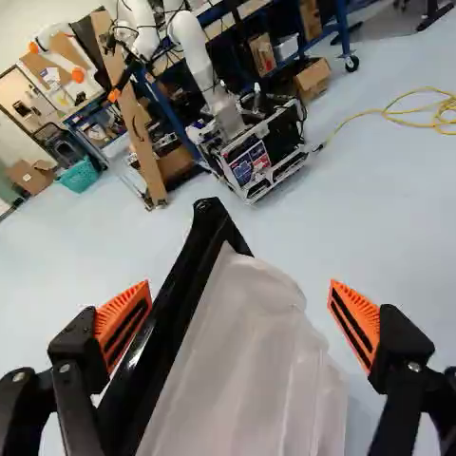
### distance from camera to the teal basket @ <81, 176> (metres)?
3.327 m

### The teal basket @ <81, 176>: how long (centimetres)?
47.7 cm

